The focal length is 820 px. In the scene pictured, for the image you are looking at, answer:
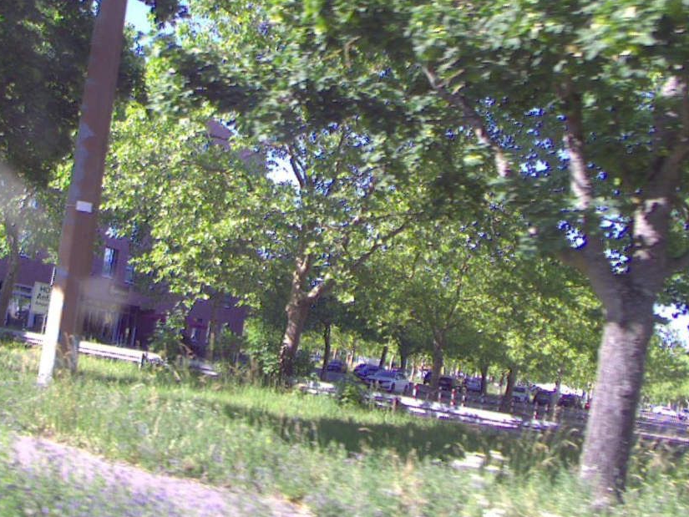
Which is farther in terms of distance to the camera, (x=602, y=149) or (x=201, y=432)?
(x=602, y=149)

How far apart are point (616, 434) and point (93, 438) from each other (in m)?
5.05

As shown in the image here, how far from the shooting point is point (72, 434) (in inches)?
337

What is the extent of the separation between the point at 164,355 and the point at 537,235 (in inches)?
701

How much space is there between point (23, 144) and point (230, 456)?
7490 mm

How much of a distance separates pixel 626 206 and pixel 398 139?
2.48 m

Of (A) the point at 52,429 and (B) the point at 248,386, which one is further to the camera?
(B) the point at 248,386

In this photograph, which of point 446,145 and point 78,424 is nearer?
point 78,424

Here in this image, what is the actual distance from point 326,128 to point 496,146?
1.70m

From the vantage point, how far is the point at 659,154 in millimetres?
7851

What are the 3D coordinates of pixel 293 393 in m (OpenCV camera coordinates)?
(-1.40, 3.49, 22.07)

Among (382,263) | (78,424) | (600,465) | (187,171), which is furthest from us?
(382,263)

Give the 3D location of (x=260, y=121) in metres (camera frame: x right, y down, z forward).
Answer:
(-0.83, -1.26, 7.98)

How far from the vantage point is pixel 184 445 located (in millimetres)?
7793

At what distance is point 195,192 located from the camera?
20.8 metres

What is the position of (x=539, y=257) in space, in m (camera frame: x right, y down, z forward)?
(1.67, 0.01, 7.71)

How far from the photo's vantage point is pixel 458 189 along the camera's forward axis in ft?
37.5

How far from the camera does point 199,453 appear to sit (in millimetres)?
7913

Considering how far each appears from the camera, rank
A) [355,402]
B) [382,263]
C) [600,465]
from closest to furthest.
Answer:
[600,465] < [355,402] < [382,263]

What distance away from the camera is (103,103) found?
10.5 meters

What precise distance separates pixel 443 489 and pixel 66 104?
30.7 ft

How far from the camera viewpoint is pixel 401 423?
19.6m

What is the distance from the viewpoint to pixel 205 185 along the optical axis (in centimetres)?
2334
